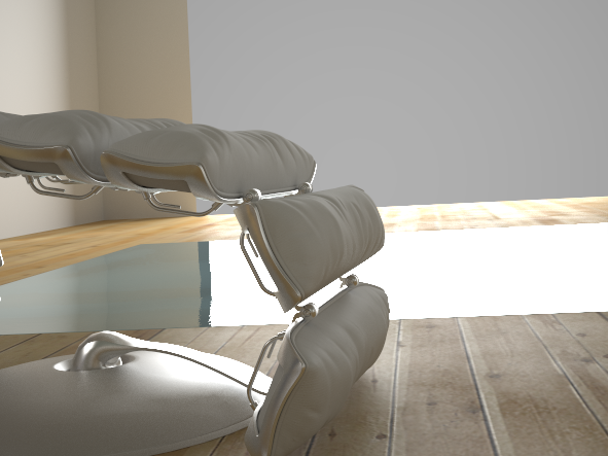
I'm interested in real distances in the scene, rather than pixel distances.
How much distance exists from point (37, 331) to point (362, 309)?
39.6 inches

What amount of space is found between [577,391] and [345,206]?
1.38 ft

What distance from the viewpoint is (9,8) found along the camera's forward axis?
224 inches

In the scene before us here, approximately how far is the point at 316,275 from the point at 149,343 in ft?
1.40

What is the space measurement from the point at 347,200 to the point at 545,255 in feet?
6.12

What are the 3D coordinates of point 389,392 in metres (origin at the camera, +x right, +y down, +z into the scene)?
(0.13, 0.24, 1.36)

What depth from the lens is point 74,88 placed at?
6.71 metres

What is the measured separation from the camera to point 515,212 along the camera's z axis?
5.41m

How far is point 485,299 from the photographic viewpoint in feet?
7.13

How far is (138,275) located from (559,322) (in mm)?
1692

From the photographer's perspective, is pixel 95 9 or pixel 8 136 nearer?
pixel 8 136

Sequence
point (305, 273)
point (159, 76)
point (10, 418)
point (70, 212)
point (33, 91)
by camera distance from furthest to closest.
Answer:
point (159, 76)
point (70, 212)
point (33, 91)
point (10, 418)
point (305, 273)

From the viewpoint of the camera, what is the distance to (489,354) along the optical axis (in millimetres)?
1568

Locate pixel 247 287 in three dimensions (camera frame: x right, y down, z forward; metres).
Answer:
(-0.16, 0.17, 2.64)

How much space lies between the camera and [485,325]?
183cm

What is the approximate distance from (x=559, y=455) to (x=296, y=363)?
1.02 feet

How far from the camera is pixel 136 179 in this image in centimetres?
108

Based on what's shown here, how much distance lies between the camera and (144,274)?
315 cm

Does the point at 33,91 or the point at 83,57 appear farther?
the point at 83,57

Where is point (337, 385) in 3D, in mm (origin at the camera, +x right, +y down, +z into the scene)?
(40, 183, 1089)

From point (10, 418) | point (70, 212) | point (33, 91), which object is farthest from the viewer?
point (70, 212)

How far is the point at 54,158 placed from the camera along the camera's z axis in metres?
1.07

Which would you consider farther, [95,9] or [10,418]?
[95,9]
